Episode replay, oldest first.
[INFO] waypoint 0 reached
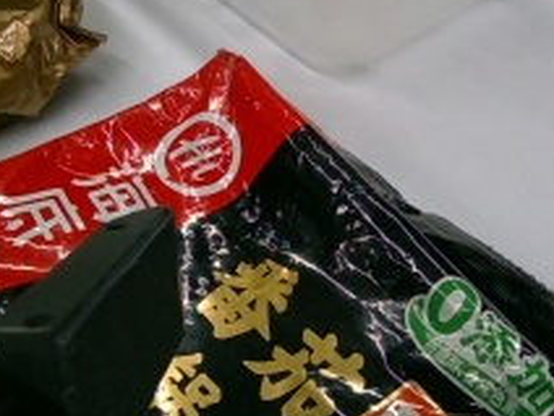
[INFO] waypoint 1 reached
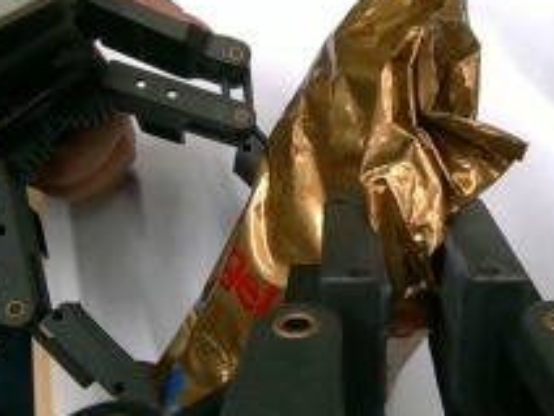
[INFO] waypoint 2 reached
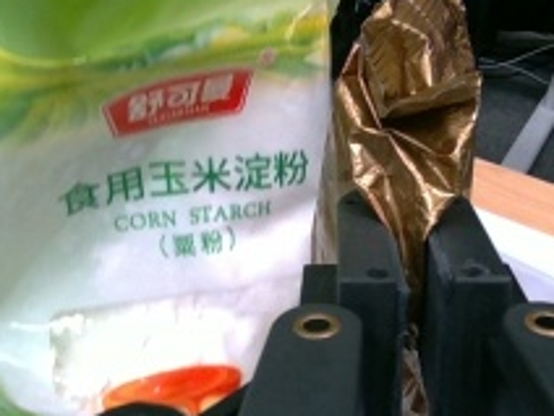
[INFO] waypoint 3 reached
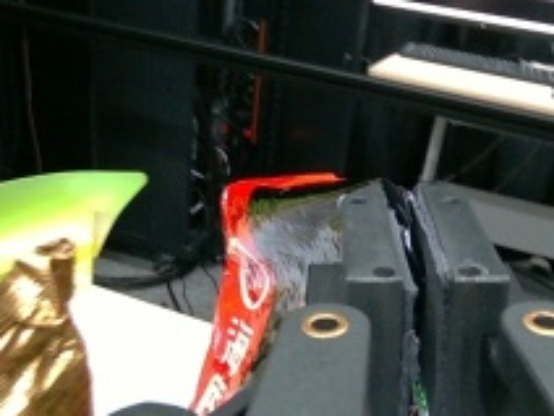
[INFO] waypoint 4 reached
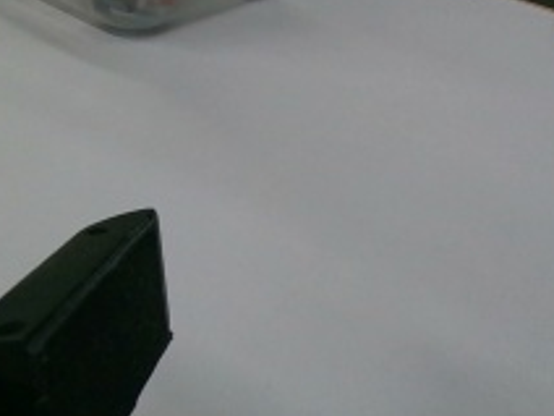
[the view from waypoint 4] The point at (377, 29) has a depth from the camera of 35.7 cm.
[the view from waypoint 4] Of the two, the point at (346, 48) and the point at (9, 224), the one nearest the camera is the point at (9, 224).
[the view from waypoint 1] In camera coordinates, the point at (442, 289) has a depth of 8.4 cm.
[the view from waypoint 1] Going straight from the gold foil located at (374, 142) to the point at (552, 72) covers 17.4 cm.
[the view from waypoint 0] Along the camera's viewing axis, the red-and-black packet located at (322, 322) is 13.7 cm out.
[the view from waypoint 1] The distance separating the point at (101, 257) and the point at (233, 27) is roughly 15.7 cm.
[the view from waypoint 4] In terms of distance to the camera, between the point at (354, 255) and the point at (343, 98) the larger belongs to the point at (343, 98).
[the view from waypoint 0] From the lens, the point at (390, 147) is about 20.0 cm away.
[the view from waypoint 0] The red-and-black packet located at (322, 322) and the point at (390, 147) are 8.5 cm apart.
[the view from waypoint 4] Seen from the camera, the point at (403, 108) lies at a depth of 28.3 cm.
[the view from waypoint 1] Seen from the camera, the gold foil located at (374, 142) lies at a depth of 9.4 cm.
